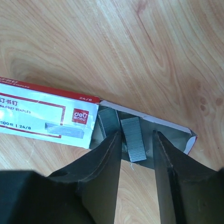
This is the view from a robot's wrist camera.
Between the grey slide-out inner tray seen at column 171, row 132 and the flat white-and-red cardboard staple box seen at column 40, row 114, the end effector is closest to the grey slide-out inner tray.
